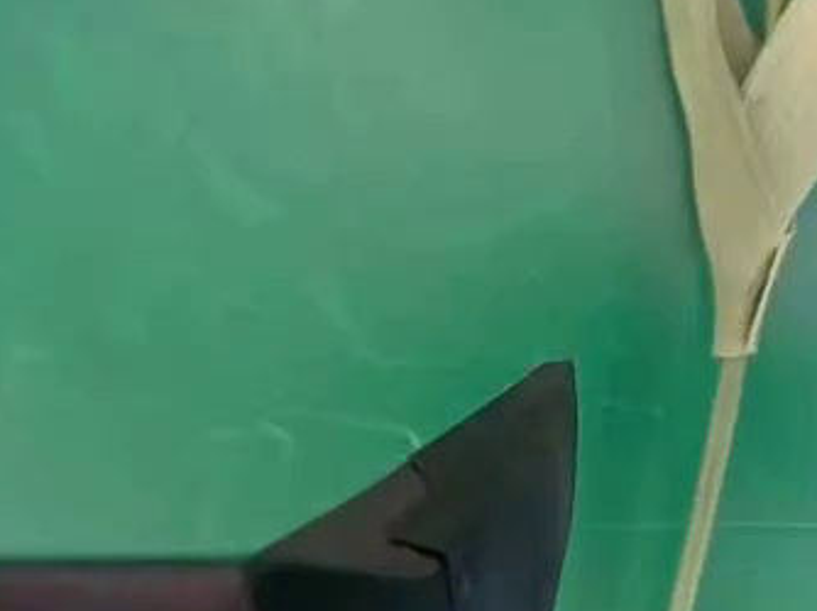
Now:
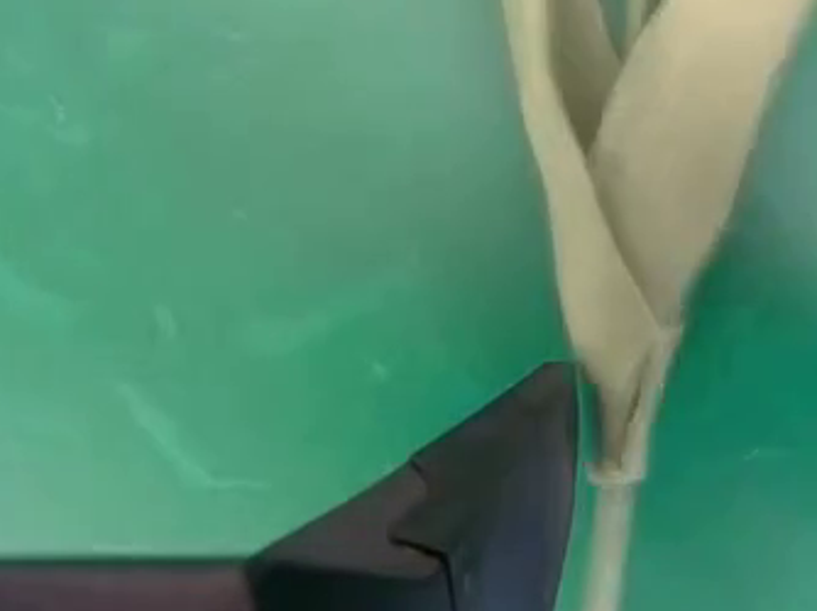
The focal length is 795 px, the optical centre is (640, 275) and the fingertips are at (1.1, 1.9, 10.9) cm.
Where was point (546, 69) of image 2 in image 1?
[711, 26]
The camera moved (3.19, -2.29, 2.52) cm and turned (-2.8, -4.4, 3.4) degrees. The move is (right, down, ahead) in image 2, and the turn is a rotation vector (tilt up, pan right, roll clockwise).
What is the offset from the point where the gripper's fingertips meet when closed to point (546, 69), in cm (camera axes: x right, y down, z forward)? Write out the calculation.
In image 1: (711, 26)
Lens distortion: small
Without the rotation = (711, 26) rotated by (2.8, 4.4, -3.4) degrees = (758, -26)
Disparity in x = 758 - 546 = 212 px
Pixels from centre = 758 - 640 = 118 px
Depth = (focal length · move right - pixels from centre · move ahead) / disparity = (795 · 3.19 - 118 · 2.52) / 212 = (2536.05 - 297.36) / 212 = 2238.69 / 212 = 10.6 cm
Right of the camera = (x - centre x) · depth / focal length = (546 - 640) · 10.6 / 795 = -1.3 cm
Down from the camera = (y - centre y) · depth / focal length = (69 - 275) · 10.6 / 795 = -2.7 cm
From the fingertips = (right, down, depth) - fingertips = (-1.3, -2.7, 10.6) - (1.1, 1.9, 10.9) = (-2.4, -4.6, -0.3) cm
Would the fingertips close on that exact spot? no
